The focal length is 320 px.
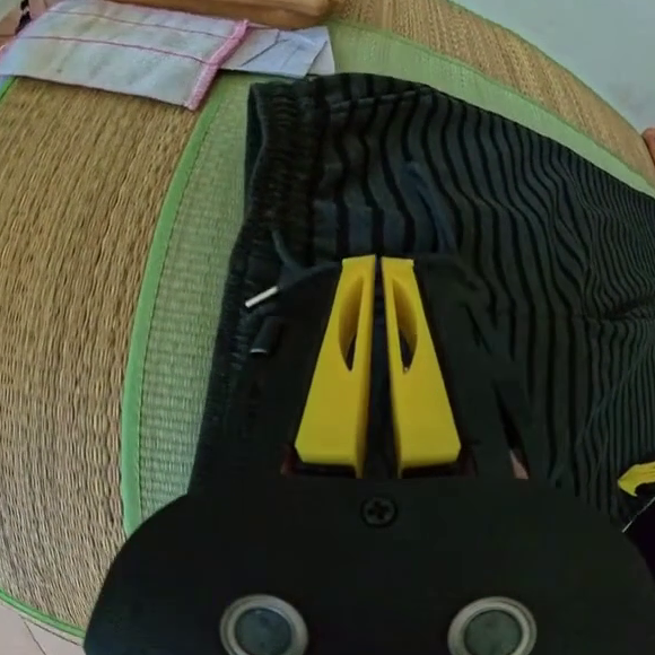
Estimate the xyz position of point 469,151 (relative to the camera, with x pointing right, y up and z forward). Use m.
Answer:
(0.145, 0.181, 0.272)

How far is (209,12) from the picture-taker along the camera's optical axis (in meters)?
0.22

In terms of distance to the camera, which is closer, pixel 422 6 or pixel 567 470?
pixel 567 470

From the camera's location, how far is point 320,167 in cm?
21.2

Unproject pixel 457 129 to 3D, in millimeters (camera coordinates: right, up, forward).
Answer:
(133, 206, 269)

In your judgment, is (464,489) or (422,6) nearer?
(464,489)

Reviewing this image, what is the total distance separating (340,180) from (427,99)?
0.441ft

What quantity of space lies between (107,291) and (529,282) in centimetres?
34.4

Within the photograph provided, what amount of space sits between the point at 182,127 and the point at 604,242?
529mm

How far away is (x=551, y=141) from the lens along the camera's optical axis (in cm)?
32.3

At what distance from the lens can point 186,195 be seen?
21.1 centimetres

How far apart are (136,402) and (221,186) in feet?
0.53

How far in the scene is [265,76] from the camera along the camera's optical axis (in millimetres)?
239

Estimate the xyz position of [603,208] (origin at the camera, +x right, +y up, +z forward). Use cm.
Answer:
(42.8, 17.2, 34.6)

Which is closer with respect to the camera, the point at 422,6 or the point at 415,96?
the point at 415,96

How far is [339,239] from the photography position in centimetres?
21.3

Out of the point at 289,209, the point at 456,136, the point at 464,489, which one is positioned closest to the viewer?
the point at 464,489

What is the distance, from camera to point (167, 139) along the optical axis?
21.4 centimetres

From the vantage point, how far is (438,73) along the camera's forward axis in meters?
0.31

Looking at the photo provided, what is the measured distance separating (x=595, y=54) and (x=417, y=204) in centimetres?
76.6

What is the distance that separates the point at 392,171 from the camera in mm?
242

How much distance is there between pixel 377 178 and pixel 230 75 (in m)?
0.18

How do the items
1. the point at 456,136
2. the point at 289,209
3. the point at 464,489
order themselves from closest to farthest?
the point at 464,489 → the point at 289,209 → the point at 456,136
